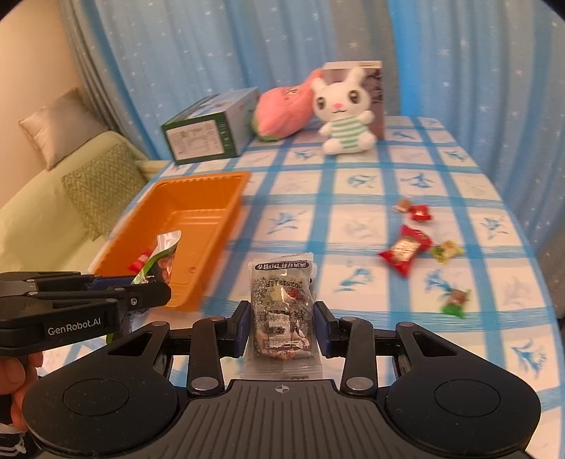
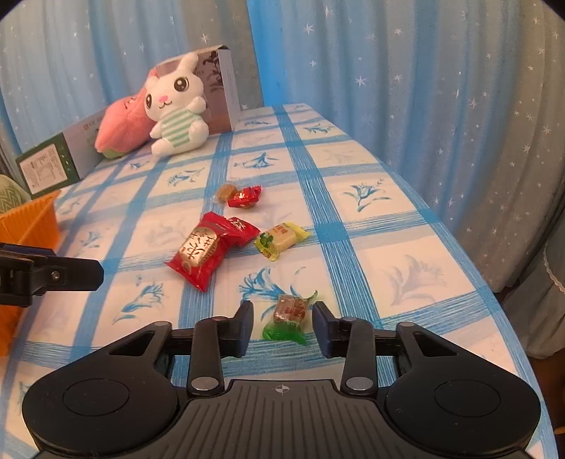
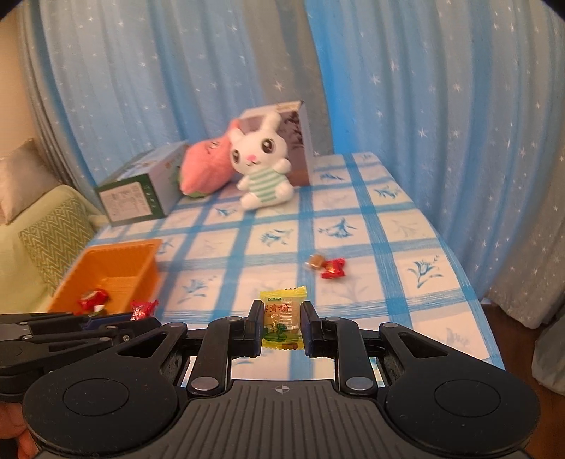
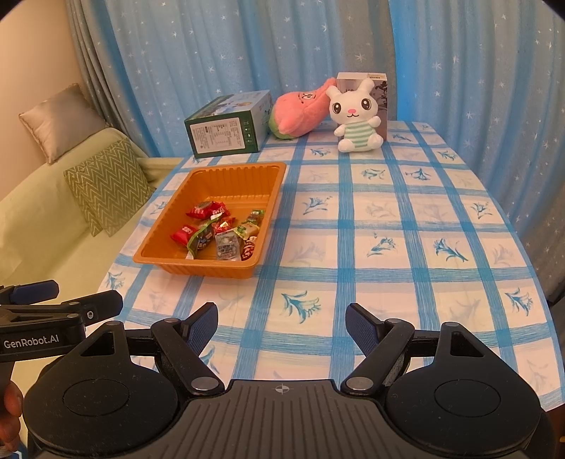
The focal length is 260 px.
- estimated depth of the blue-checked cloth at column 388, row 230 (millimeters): 432
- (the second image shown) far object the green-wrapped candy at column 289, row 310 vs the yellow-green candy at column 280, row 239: yellow-green candy
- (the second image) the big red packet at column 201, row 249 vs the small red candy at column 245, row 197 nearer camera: big red packet
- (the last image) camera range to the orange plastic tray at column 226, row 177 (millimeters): 542
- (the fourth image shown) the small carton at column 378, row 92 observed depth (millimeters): 567
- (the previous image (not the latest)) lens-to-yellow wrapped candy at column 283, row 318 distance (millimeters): 135
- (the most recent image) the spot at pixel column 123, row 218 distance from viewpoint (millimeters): 1156
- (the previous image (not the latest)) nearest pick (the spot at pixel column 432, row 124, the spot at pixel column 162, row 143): spot at pixel column 432, row 124
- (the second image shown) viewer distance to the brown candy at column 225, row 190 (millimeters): 307
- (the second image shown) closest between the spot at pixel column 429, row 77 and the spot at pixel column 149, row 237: spot at pixel column 149, row 237
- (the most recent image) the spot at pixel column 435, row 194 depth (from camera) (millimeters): 476
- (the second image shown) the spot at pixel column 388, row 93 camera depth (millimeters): 568
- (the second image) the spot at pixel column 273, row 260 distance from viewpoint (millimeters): 229
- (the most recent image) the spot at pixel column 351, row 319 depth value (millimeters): 117
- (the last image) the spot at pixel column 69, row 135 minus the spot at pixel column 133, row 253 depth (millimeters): 496
